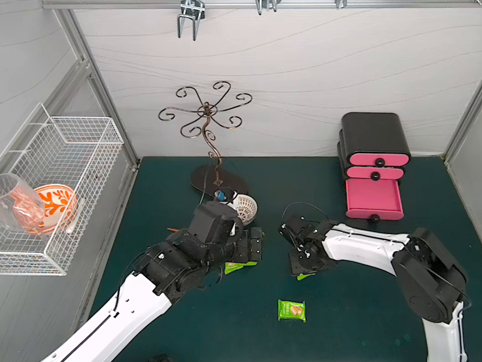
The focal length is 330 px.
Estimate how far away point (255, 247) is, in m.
0.66
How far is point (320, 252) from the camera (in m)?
0.70
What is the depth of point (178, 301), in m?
0.50
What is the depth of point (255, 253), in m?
0.66
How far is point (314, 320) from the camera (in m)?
0.86
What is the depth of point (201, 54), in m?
0.96
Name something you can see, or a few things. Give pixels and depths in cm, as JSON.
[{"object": "orange patterned bowl", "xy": [45, 209], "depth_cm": 67.8}, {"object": "clear glass cup", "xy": [2, 195], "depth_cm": 49.3}, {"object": "metal scroll jewelry stand", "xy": [204, 180], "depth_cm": 114.9}]
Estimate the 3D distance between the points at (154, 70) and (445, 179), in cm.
104.8
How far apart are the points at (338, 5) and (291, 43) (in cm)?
17.6
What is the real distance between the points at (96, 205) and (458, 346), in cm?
77.1
